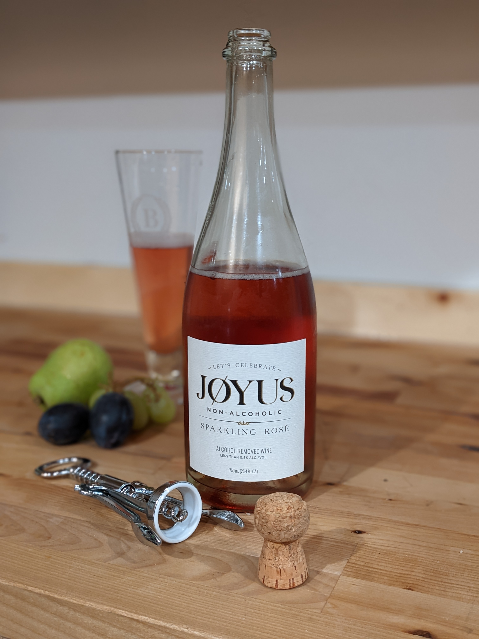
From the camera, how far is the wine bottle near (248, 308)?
580 millimeters
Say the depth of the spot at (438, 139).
916 millimeters
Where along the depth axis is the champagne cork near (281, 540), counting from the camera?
522 millimeters
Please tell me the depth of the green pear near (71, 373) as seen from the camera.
733 millimeters
